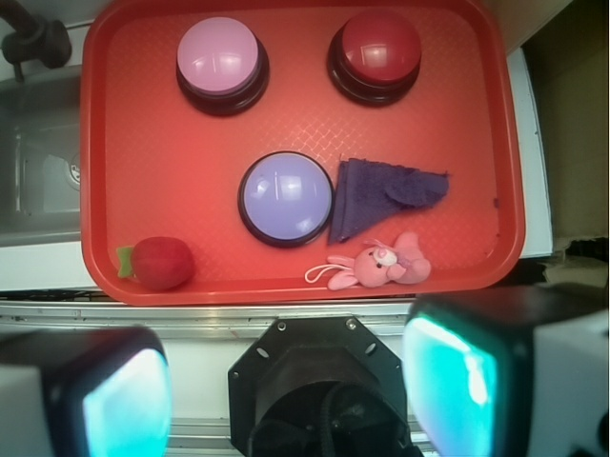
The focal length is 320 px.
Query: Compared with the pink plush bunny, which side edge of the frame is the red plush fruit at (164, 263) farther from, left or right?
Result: right
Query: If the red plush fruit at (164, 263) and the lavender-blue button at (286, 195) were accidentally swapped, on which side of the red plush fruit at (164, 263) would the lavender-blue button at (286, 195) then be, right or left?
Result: left
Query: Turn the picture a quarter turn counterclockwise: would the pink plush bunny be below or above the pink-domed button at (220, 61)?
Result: above
